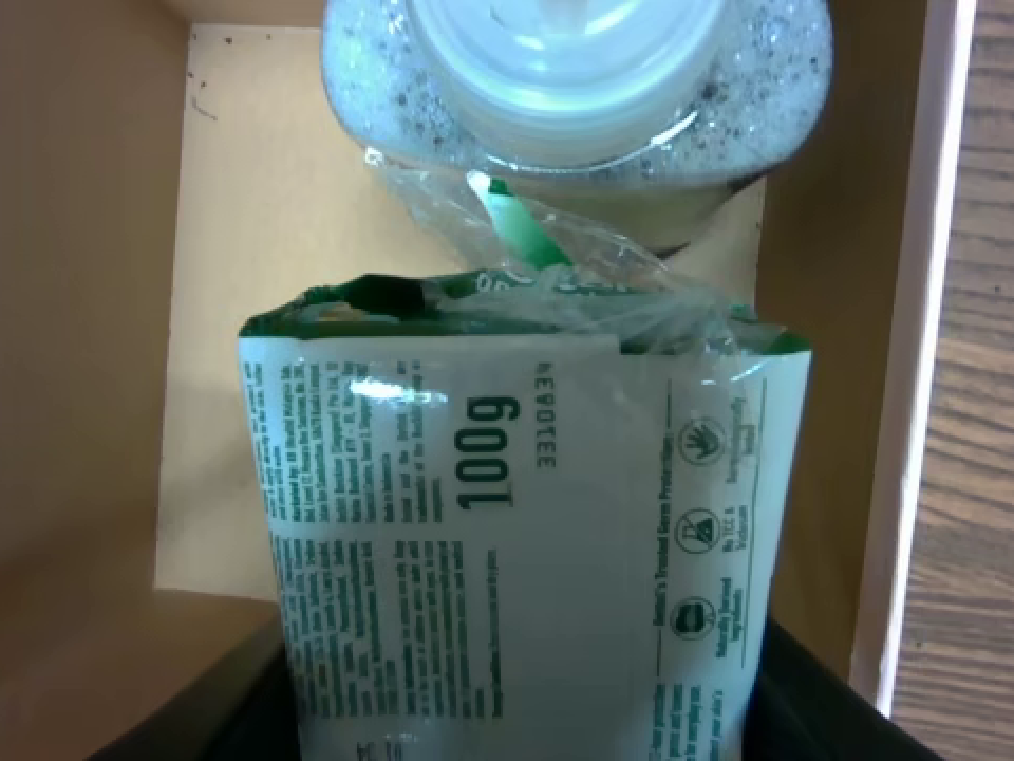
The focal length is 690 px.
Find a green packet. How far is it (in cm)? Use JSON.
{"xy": [524, 434], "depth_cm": 6.3}
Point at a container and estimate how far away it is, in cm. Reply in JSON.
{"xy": [110, 203], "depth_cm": 18.9}
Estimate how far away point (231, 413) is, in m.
0.220
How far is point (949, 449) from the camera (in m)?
0.202
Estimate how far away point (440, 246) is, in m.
0.210
